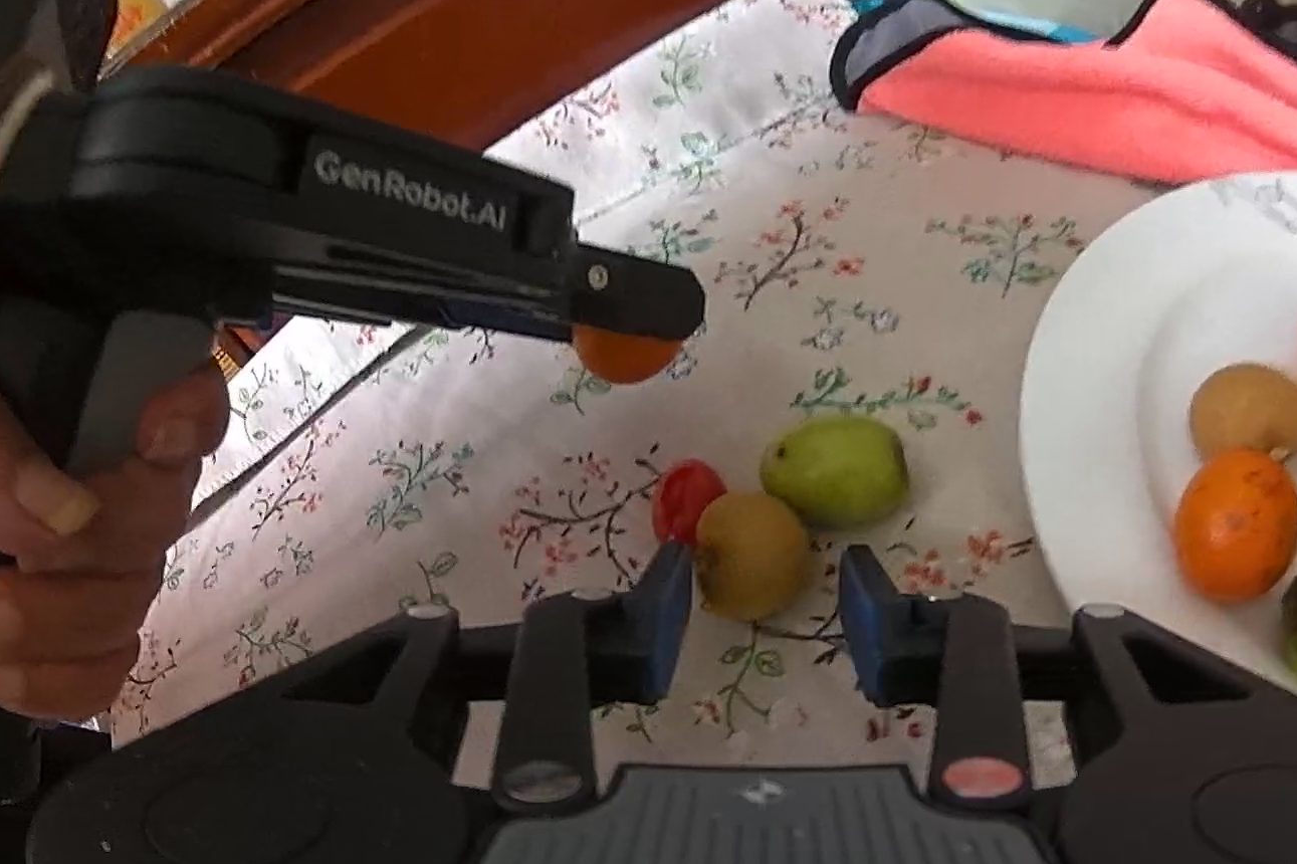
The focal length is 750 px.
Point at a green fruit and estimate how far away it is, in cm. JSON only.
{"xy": [840, 473], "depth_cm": 17.4}
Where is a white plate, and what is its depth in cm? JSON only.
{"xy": [1209, 278], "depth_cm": 19.2}
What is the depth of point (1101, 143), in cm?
24.6
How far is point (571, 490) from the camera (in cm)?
21.7
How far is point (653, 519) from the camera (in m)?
0.198
